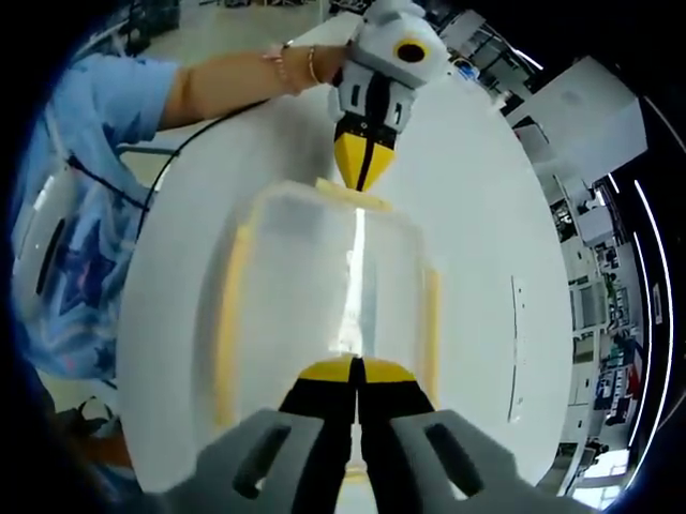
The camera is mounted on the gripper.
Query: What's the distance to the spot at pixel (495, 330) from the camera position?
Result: Roughly 0.304 m
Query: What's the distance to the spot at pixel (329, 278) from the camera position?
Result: Roughly 0.216 m
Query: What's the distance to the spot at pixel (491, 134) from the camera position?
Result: Roughly 0.640 m
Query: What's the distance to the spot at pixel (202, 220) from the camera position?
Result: Roughly 0.179 m
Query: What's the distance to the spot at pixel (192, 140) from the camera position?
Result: Roughly 0.192 m
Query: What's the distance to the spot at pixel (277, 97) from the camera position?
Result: Roughly 0.264 m
